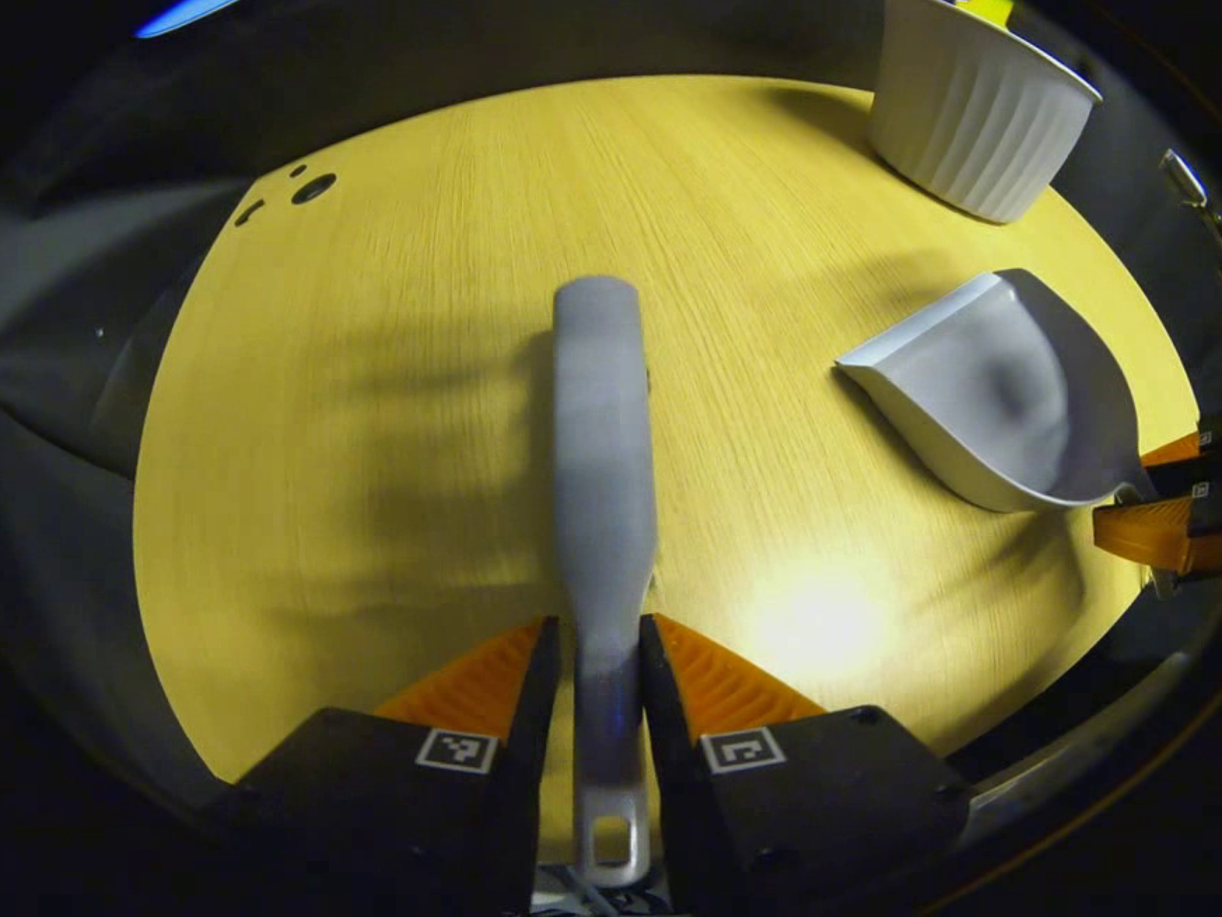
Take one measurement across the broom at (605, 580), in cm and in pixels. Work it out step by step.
Actual span ≈ 2.6 cm
Opposite edges: (563, 583), (650, 578)
Span in the image = √((650 − 563)² + (583 − 578)²) = 87 px
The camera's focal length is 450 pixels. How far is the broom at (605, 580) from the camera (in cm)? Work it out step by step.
Distance = focal length × actual span ÷ span in the image = 450 × 2.6 ÷ 87 = 13.4 cm
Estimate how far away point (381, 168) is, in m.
0.323
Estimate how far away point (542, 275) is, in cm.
25.1
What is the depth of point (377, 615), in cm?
18.4
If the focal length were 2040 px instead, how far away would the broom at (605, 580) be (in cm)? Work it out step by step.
Distance = focal length × actual span ÷ span in the image = 2040 × 2.6 ÷ 87 = 61.0 cm
